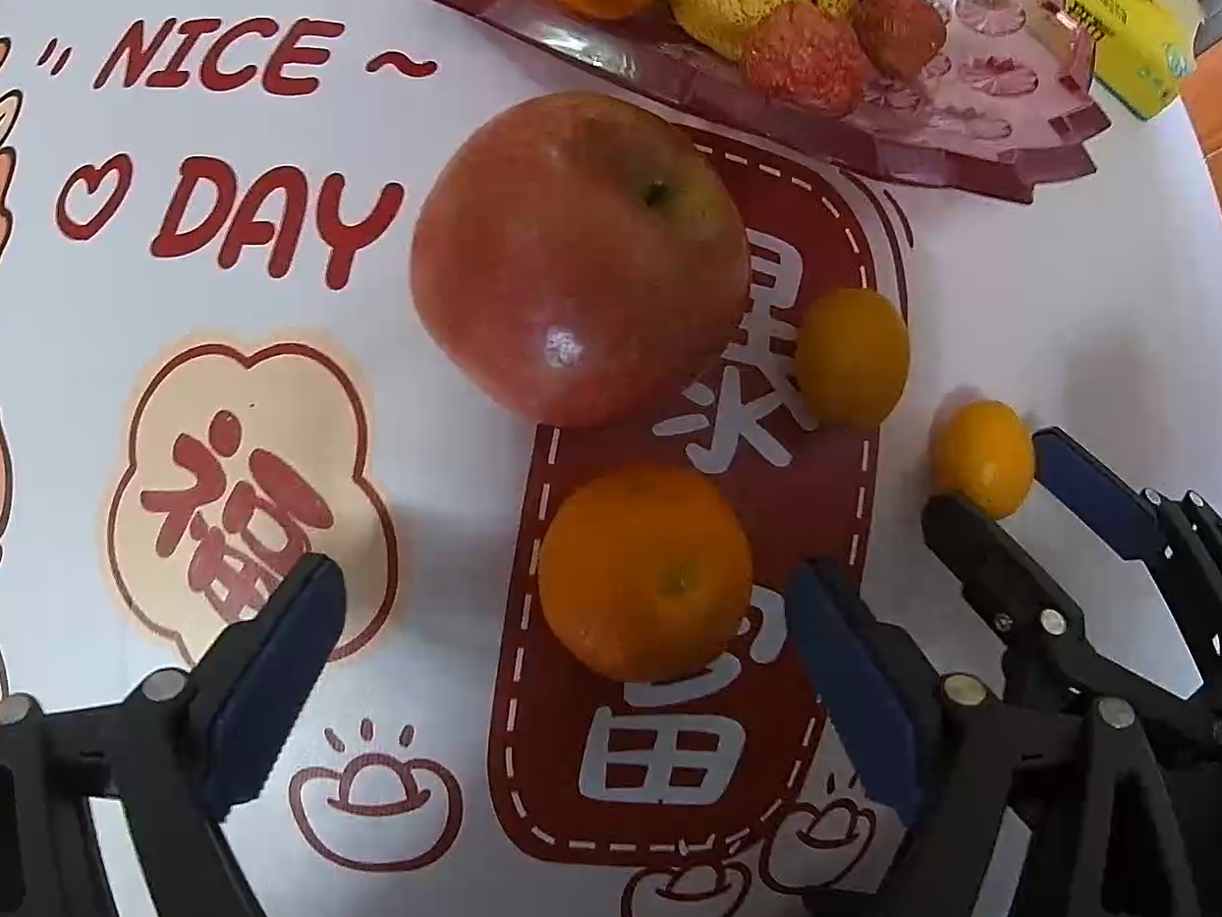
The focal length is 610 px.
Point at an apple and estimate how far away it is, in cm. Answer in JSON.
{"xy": [581, 245], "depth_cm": 9.7}
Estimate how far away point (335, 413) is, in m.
0.139
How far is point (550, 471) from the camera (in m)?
0.144
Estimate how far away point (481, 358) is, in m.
0.109
